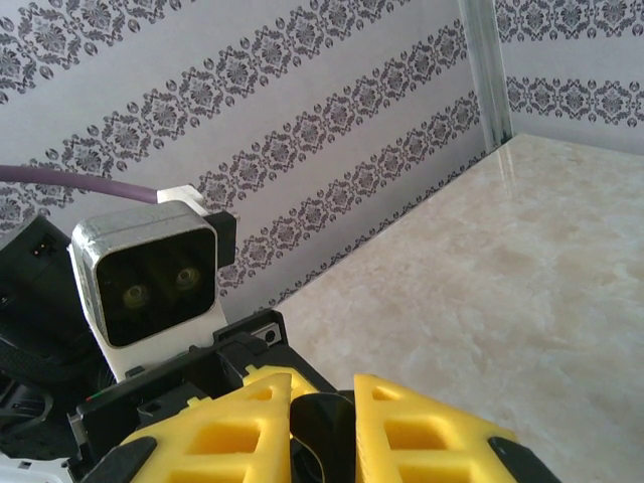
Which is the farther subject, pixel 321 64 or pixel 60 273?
pixel 321 64

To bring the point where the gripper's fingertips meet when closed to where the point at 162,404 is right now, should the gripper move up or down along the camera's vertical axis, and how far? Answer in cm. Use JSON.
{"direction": "down", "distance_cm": 2.2}

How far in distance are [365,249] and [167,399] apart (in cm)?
57.2

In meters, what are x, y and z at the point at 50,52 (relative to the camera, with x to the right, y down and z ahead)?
(-0.328, -0.233, 0.473)

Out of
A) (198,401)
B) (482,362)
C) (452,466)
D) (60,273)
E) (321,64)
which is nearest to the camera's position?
(452,466)

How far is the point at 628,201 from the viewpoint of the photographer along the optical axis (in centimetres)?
53.5

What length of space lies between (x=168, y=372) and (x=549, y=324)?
1.440 feet

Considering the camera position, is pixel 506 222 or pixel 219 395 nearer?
pixel 219 395

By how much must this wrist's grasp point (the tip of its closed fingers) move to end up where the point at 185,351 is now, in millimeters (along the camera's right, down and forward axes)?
(-60, 11, 78)

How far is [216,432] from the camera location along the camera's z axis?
7.1 cm

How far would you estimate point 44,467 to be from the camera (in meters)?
0.32

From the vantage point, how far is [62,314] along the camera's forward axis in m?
0.20

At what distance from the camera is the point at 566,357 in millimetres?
415

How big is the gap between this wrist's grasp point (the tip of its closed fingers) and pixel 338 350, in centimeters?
47.0

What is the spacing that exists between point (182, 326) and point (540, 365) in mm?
399

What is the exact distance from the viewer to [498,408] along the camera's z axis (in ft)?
1.33

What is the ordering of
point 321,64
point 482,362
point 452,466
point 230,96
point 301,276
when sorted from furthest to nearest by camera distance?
point 301,276 → point 321,64 → point 230,96 → point 482,362 → point 452,466

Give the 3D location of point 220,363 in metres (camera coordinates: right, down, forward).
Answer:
(-0.042, 0.049, 0.165)

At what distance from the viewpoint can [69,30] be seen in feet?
1.55

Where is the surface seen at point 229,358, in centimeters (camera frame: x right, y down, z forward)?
(-3.7, 4.5, 15.9)

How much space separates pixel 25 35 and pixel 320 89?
38.6 centimetres

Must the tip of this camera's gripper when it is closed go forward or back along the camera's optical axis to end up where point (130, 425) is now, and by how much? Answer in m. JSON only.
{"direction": "forward", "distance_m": 0.053}

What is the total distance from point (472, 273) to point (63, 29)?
0.61 metres

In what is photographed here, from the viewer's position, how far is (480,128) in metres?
0.81

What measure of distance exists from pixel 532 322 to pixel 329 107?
44.0 cm

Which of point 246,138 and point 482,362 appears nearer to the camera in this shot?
point 482,362

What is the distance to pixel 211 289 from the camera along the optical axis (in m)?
0.15
